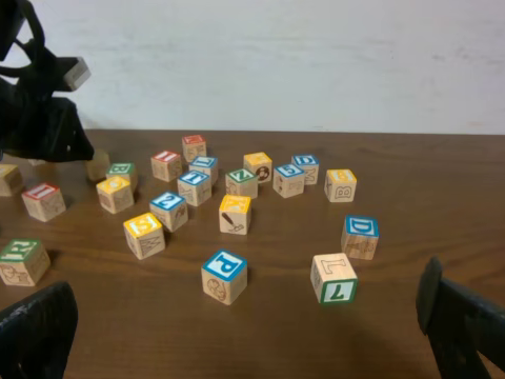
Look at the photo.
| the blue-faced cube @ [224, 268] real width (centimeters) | 4 |
